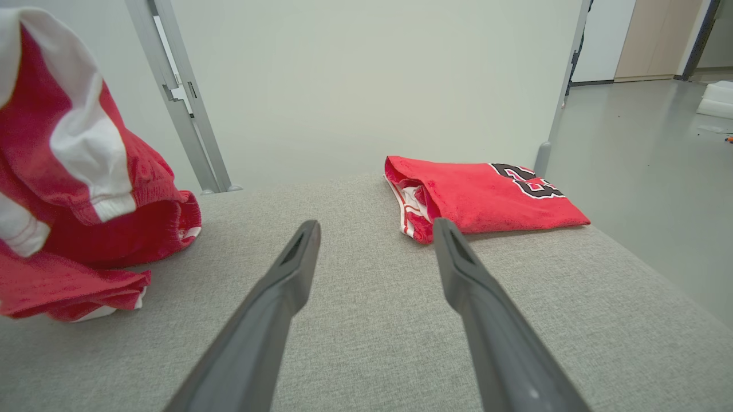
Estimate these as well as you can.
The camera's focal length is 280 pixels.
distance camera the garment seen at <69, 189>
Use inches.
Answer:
6.6 inches
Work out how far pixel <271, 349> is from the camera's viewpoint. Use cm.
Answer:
6.4 centimetres
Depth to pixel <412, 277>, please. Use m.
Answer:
0.258 metres
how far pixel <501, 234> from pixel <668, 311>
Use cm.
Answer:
14.3 centimetres
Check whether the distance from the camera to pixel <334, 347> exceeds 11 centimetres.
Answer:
Yes
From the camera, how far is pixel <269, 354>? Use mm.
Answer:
64 millimetres
